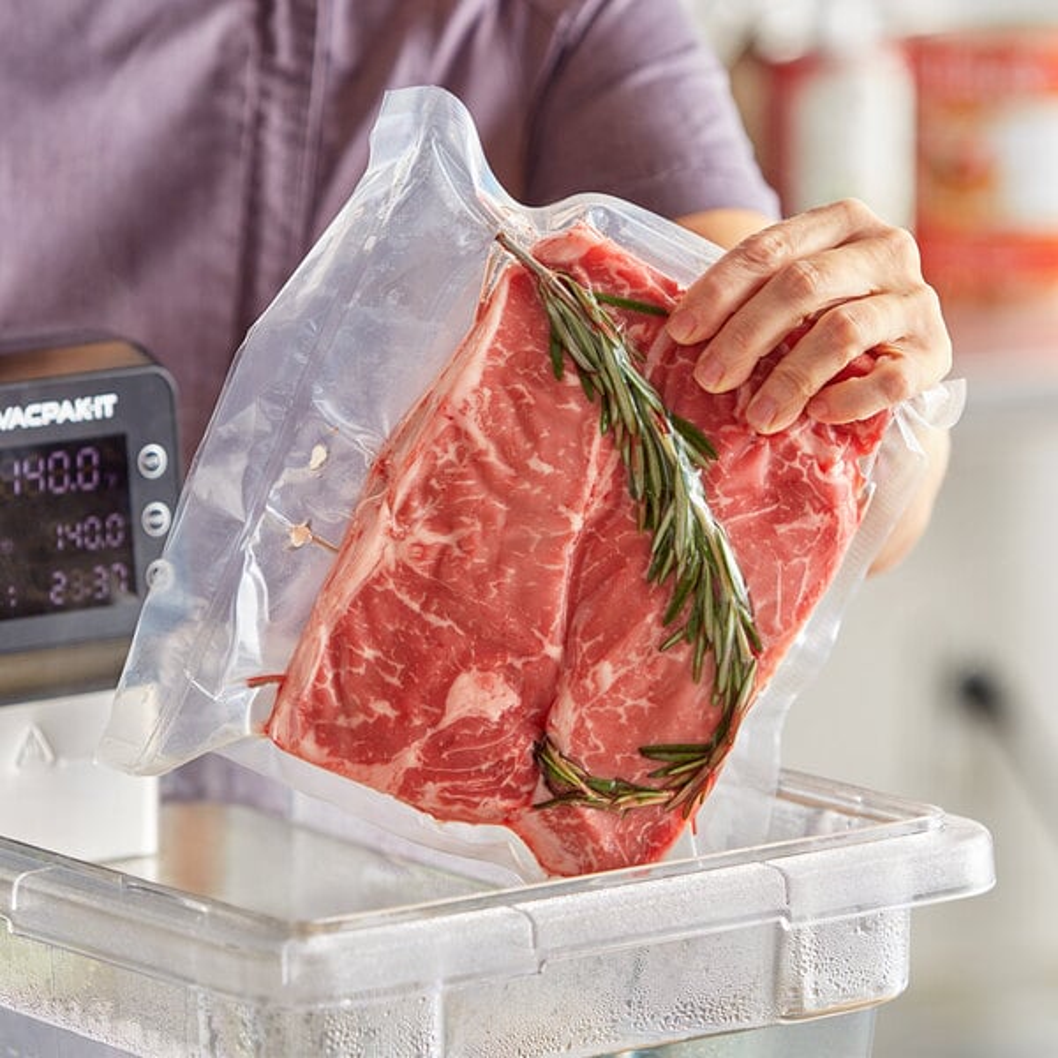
How much distance separates the camera from the raw steak? In m, please. Just the number.
1.008
please estimate depth for pixel column 660, row 887
In m, please. Just the number.
0.940
What distance is there between the raw steak @ column 549, row 581 and the rosemary sprig @ column 670, row 528? In m, please. Just the number.
0.045
Measure the clear plastic vacuum bag @ column 341, row 462 to pixel column 660, row 887, straight line. In m, please. Just the number.
0.193
How much distance separates the camera from the clear plastic vacuum bag? In m, please. Just the number.
1.029
What's the distance to the rosemary sprig from the camera position? In m, please. Just the number.
1.002
What's the distance from my viewpoint to pixel column 417, row 649? In m, please. Just the number.
1.012
